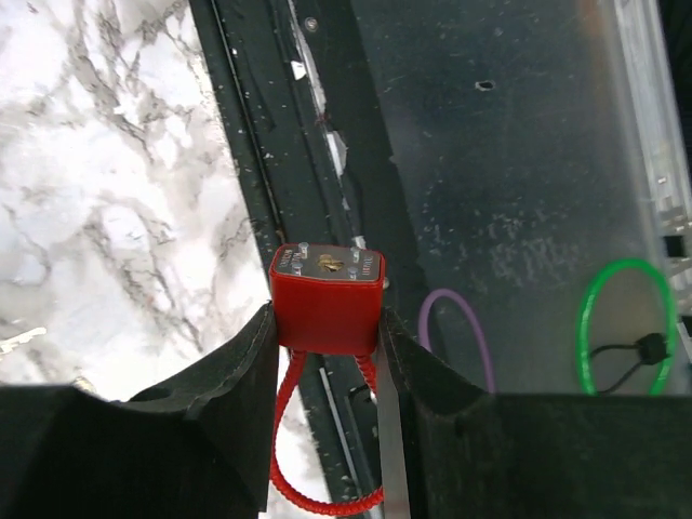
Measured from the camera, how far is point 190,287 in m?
0.334

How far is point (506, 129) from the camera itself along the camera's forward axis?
1.526 ft

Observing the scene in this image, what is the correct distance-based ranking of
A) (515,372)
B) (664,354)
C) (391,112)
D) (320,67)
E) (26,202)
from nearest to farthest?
(26,202) → (320,67) → (391,112) → (515,372) → (664,354)

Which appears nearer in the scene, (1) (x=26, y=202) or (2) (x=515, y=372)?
(1) (x=26, y=202)

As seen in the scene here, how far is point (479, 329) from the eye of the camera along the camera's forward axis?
44.3 cm

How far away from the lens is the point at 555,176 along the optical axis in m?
0.495

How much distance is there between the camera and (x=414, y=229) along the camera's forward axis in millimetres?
416

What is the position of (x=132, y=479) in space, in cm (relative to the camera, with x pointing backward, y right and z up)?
(-4.9, -2.5, -2.5)

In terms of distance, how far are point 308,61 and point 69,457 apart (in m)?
0.389

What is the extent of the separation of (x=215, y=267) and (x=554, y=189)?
0.390m

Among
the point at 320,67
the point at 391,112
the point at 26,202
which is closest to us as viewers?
the point at 26,202

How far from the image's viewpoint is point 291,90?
0.370 meters

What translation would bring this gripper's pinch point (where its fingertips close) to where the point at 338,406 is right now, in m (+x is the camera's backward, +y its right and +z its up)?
(-0.238, -0.003, -0.111)

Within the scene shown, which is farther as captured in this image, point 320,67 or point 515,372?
point 515,372

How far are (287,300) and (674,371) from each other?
2.154ft

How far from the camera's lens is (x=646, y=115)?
0.563 metres

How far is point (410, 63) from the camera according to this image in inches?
16.39

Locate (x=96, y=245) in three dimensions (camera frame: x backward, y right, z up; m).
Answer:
(-0.308, -0.185, 0.014)

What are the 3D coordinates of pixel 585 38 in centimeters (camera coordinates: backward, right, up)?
(-51.9, 29.3, 28.1)

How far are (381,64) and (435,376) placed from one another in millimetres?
383

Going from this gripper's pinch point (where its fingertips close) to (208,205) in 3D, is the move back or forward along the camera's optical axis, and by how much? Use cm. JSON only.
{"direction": "forward", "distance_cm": 19.1}

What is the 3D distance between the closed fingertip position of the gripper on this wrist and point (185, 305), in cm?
22.1

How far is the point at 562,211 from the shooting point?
1.637 feet

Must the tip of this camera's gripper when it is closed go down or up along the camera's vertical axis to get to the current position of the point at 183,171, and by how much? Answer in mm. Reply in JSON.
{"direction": "up", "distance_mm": 92}

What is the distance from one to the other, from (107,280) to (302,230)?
0.514 feet

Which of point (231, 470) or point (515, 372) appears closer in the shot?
point (231, 470)

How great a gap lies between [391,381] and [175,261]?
281 mm
